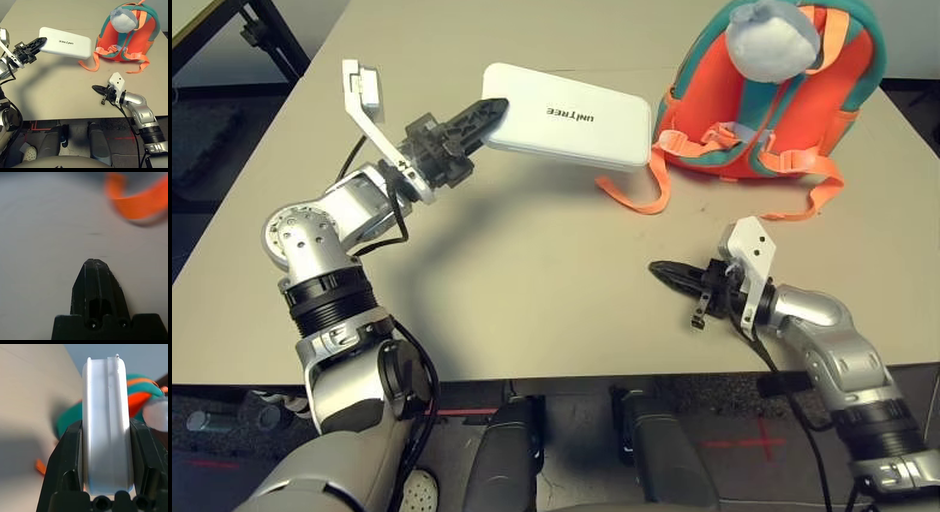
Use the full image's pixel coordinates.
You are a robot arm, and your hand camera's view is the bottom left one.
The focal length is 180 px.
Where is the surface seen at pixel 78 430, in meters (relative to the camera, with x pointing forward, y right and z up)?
(0.108, -0.003, -0.001)

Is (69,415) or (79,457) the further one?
(69,415)

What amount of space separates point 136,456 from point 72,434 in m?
0.04

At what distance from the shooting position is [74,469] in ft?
0.27

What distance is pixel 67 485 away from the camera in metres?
0.08

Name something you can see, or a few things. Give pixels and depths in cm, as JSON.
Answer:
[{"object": "case", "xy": [106, 437], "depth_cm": 10.8}]

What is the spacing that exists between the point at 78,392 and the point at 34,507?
549mm

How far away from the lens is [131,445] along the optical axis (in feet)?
0.35

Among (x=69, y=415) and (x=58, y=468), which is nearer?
(x=58, y=468)

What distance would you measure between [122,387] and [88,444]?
0.141 ft

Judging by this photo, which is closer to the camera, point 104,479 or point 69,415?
point 104,479

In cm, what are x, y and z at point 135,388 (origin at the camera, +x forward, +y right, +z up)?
(37.6, 10.8, 8.3)

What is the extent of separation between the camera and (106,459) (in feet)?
0.35

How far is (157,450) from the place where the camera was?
0.09m

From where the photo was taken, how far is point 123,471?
0.339ft

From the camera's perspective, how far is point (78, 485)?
0.281ft

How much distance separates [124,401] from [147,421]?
297 mm

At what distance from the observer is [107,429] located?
109 mm
